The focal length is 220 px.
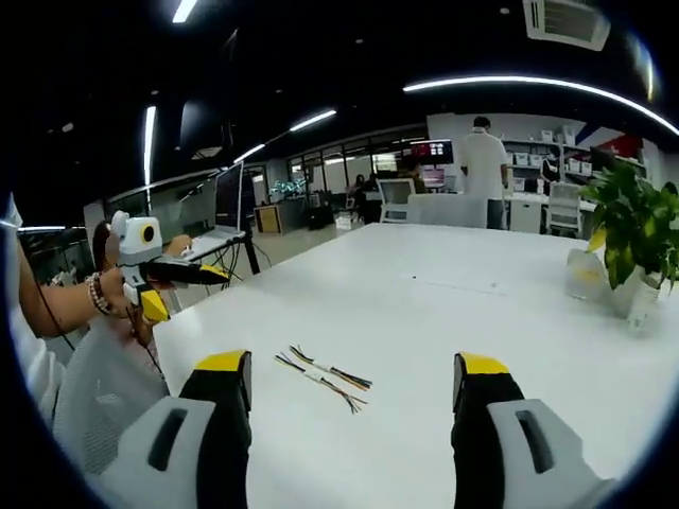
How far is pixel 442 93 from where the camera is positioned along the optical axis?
3596mm

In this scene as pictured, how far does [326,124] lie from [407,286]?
5.998m

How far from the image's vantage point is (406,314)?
1.411 feet

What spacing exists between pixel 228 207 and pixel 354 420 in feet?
2.598

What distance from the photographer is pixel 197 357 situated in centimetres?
34.4

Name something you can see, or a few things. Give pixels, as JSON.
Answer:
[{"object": "plant", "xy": [628, 239]}, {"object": "grey mesh chair", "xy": [101, 387]}, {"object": "cables", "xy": [319, 380]}]

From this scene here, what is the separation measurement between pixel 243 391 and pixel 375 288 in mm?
487

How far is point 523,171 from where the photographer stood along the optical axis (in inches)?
151.16

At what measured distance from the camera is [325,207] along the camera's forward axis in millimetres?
5256

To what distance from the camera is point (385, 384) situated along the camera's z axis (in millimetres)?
276

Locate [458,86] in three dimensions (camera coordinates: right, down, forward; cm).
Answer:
(228.1, -353.5, 317.7)

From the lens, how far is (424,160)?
125.71 inches

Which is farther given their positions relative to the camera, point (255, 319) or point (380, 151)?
point (380, 151)

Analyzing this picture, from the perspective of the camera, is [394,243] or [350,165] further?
[350,165]

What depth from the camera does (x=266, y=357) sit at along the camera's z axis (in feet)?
1.152

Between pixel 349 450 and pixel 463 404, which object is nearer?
pixel 463 404

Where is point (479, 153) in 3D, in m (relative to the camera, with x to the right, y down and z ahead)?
(1.489, -1.193, 2.035)

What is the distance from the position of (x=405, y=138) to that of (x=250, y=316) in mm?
5595
